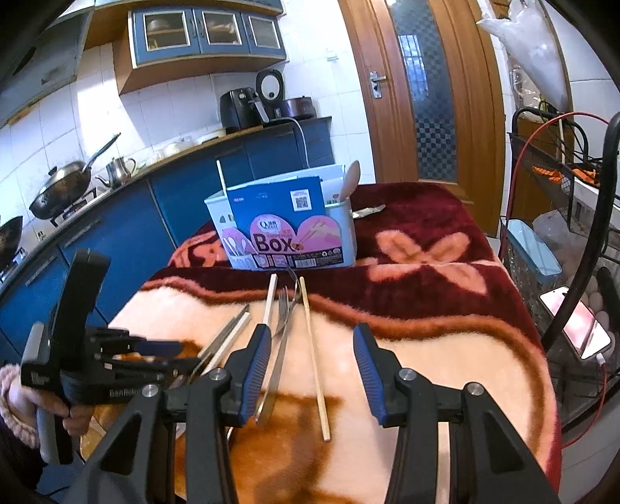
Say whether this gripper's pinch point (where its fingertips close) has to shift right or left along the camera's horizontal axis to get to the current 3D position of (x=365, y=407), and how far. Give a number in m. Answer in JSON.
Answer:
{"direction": "right", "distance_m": 0.039}

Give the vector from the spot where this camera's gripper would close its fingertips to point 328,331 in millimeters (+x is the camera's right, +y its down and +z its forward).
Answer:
(16, 21, 87)

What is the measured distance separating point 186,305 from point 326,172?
10.18 inches

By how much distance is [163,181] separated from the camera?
66.9 cm

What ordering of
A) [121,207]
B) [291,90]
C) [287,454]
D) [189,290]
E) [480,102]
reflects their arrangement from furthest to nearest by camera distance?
[291,90], [480,102], [121,207], [189,290], [287,454]

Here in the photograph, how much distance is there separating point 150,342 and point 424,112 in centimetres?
153.4

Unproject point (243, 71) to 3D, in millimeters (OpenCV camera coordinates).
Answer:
(-482, -1420, 1217)

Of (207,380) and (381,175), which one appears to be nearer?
(207,380)

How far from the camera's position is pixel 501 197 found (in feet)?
3.429

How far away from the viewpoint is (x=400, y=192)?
461 mm

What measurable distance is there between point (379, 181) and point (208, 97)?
127.2cm

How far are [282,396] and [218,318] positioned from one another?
0.428 feet

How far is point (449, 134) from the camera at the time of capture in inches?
40.94

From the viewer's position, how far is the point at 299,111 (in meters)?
1.245

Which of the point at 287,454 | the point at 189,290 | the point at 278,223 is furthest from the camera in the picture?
the point at 189,290

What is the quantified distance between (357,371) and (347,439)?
0.189 feet

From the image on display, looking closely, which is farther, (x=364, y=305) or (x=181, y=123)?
(x=181, y=123)

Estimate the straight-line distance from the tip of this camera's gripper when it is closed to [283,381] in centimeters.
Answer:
8.0

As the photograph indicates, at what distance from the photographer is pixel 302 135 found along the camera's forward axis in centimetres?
119.3

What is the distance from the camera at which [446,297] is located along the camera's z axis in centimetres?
21.2

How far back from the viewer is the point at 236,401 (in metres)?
0.068

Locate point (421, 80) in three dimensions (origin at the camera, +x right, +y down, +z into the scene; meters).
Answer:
(0.629, -1.069, 0.913)

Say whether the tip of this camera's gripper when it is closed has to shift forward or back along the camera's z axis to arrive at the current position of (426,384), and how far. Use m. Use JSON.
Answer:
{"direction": "back", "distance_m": 0.060}

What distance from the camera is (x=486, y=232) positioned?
1.226m

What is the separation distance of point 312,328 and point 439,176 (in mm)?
1433

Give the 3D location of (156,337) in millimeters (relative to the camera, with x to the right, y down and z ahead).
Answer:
(-199, 88, 252)

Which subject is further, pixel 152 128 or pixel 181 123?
pixel 181 123
